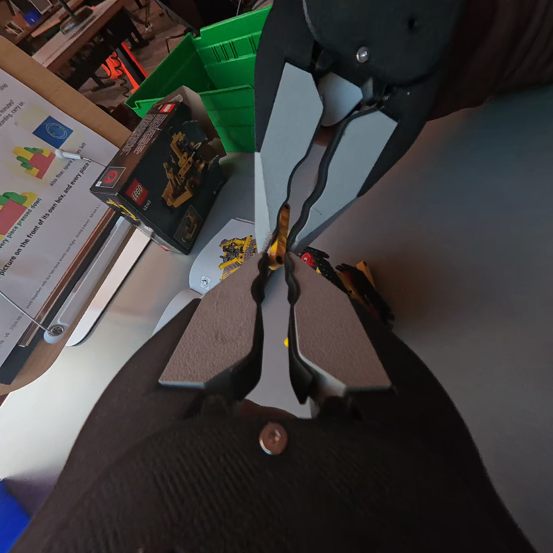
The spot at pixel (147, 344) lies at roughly 7.5 centimetres from the camera.
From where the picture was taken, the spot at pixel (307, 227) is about 14.2 centimetres away.
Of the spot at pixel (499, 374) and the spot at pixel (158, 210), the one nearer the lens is the spot at pixel (499, 374).
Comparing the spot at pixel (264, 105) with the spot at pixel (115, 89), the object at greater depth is the spot at pixel (115, 89).
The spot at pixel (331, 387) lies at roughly 6.5 centimetres from the camera.
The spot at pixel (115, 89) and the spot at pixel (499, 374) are 437.6 centimetres apart.
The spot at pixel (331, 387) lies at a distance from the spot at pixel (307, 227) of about 9.8 centimetres.
